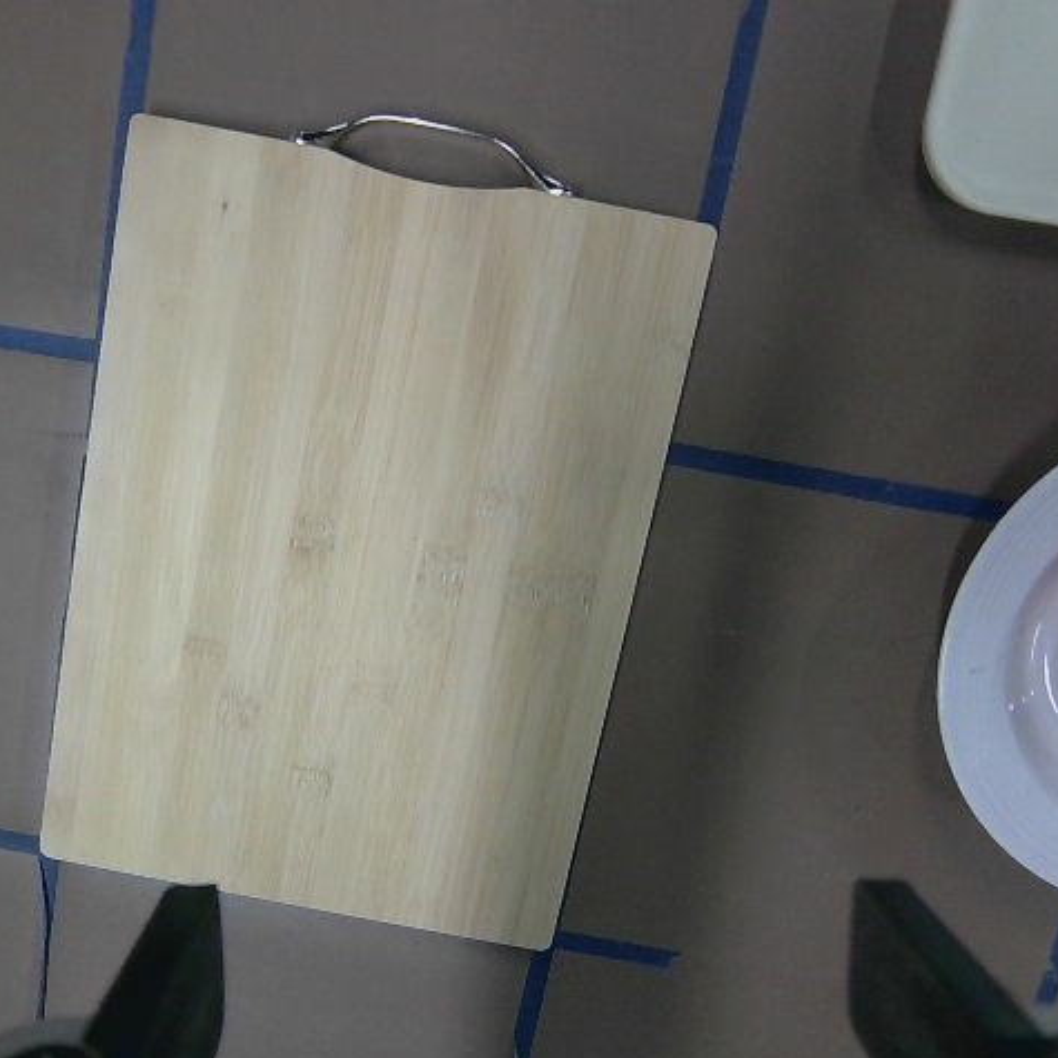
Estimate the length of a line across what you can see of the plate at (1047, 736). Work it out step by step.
Physical size ≈ 17.7 cm
Opposite edges: (1045, 477), (1045, 878)
Size in the image = 878 − 477 = 401 px
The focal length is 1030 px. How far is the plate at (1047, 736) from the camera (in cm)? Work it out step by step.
Distance from the camera = focal length × physical size ÷ size in the image = 1030 × 17.7 ÷ 401 = 45.5 cm
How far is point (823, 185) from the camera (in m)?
0.421
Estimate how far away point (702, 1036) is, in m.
0.503
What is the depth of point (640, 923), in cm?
49.1
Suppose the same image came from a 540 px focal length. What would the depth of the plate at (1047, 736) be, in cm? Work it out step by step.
Distance from the camera = focal length × physical size ÷ size in the image = 540 × 17.7 ÷ 401 = 23.8 cm
